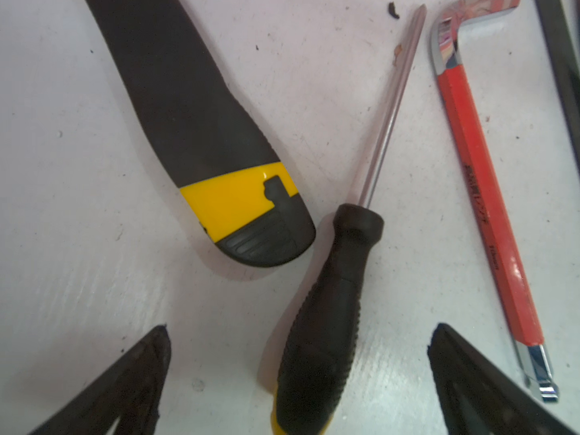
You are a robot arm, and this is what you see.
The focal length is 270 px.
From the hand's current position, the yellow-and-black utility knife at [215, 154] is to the left.
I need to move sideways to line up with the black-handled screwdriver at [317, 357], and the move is 8 mm to the right.
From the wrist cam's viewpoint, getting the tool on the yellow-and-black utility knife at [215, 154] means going up.
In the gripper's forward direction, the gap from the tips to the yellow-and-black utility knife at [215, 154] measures 34 mm.
